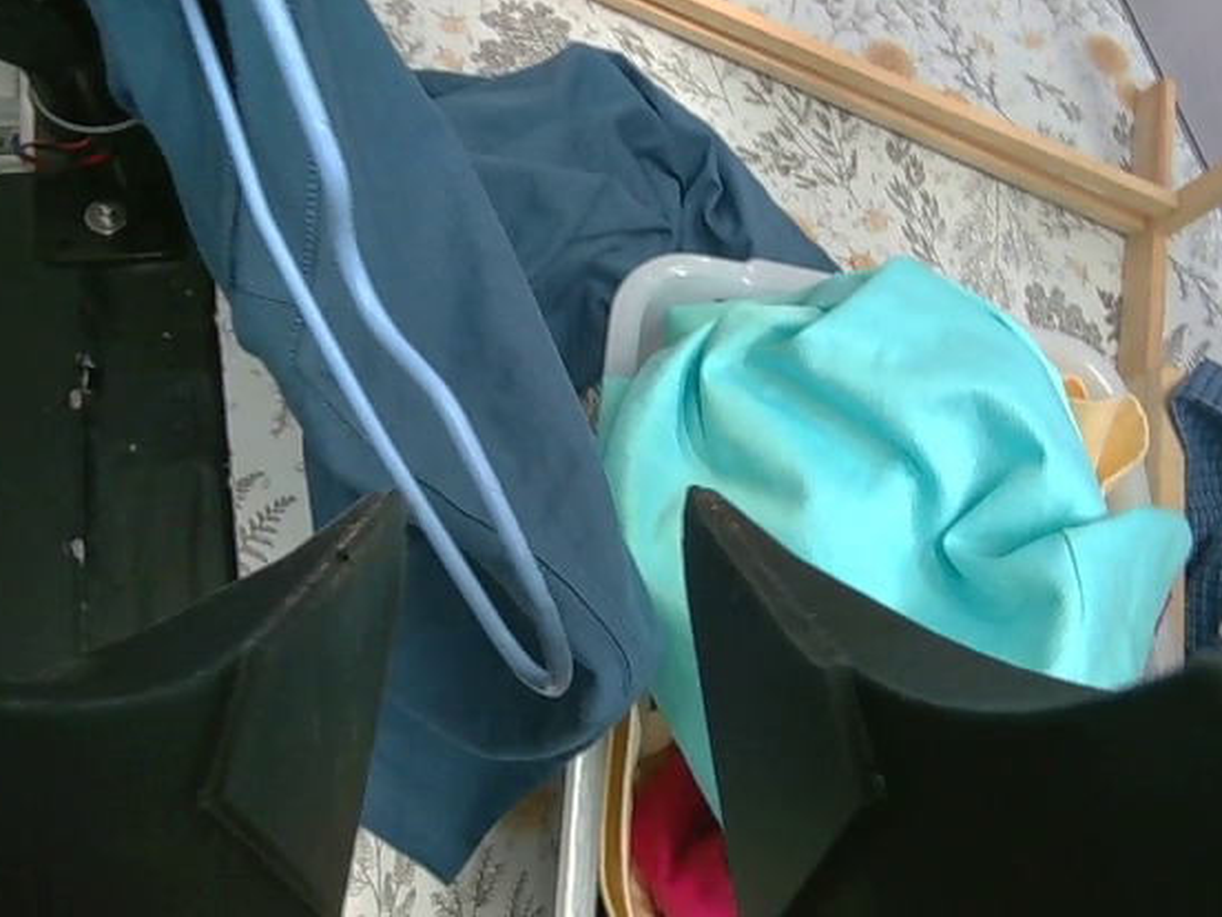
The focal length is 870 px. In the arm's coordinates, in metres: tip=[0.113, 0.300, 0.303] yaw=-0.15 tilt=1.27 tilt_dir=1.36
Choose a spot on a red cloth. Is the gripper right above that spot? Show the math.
Red cloth: at (676, 838)
Spot straight below the gripper: (421, 665)
Gap right in the picture ≈ 0.084 m
Gap up in the picture ≈ -0.065 m
Picture right, in the arm's axes = (cos(yaw), sin(yaw)) = (cos(-0.15), sin(-0.15)) = (0.989, -0.149)
Picture up, in the arm's axes = (-sin(yaw), cos(yaw)) = (0.149, 0.989)
Move = gap right · picture right + gap up · picture up = 0.084 · (0.989, -0.149) + (-0.065) · (0.149, 0.989) = (0.073, -0.077) m
New position = tip + move = (0.113, 0.300) + (0.073, -0.077) = (0.186, 0.223) m
Distance to move = √(0.073² + (-0.077)²) = 0.106 m
Lined up (within 0.02 m)? 0.106 ≥ 0.02, so no
